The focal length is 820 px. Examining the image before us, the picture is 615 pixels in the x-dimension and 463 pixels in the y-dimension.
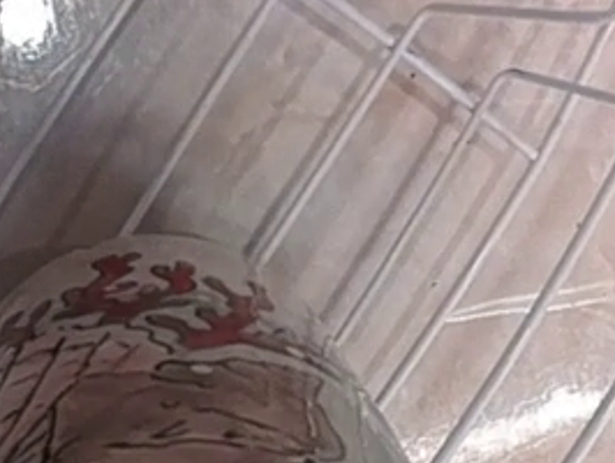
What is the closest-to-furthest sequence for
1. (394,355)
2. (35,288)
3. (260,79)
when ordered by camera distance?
(35,288), (260,79), (394,355)

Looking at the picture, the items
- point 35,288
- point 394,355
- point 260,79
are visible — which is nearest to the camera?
point 35,288

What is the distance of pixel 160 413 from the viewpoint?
98mm

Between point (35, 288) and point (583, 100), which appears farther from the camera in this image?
point (583, 100)

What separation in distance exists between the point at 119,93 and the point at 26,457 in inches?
4.98

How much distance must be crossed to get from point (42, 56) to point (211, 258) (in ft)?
0.217

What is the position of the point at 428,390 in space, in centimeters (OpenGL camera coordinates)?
(3.7, -4.7, -24.2)

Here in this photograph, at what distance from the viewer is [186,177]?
0.689ft

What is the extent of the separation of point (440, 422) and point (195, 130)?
0.116 meters

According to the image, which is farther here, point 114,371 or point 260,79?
point 260,79

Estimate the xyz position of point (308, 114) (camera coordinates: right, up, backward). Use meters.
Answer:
(0.001, 0.031, -0.217)

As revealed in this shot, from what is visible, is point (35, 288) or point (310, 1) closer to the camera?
point (35, 288)

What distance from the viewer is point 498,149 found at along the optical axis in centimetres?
23.6

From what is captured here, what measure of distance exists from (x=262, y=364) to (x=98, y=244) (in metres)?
0.095

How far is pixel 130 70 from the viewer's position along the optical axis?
201 mm

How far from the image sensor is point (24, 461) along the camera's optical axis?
9.1 centimetres

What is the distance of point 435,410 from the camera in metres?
0.244

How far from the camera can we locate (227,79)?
209 millimetres

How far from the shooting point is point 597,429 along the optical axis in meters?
0.266

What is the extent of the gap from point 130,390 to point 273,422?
0.066 ft

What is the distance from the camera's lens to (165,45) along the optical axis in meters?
0.203

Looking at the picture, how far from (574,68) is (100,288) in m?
0.159

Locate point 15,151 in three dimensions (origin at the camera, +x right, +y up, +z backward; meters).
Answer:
(-0.073, 0.020, -0.196)
